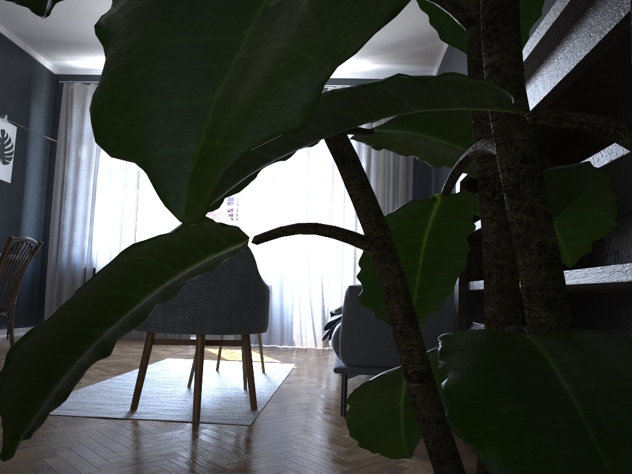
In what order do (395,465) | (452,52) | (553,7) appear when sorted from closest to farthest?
(553,7) < (395,465) < (452,52)

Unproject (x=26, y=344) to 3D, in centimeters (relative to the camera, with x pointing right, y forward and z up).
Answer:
(-13, 25, -4)

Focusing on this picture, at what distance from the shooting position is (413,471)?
171 centimetres

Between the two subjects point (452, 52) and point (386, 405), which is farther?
point (452, 52)

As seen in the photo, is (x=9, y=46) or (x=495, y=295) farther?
(x=9, y=46)

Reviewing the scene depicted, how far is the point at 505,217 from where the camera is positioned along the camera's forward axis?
0.93 feet

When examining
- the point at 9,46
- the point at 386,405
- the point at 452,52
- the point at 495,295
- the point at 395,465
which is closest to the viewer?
the point at 495,295

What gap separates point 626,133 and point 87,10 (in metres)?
5.56

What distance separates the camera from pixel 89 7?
4.84 m

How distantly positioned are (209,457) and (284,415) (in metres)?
0.70

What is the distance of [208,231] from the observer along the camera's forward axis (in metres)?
0.29

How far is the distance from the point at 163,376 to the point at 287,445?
5.41 feet

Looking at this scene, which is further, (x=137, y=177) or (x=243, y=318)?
(x=137, y=177)

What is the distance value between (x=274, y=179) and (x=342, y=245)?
3.27 ft

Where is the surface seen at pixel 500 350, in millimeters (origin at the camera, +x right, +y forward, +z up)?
(66, 197, -38)

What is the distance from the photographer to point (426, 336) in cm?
239

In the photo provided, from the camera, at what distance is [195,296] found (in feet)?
7.50

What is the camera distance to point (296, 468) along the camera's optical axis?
169cm

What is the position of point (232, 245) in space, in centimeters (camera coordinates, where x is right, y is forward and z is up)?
(-5, 31, 0)

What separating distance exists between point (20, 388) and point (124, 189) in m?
5.98

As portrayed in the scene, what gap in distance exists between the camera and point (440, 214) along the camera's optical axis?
0.35 metres

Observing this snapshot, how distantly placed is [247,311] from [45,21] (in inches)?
168

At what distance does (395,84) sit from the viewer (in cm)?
21
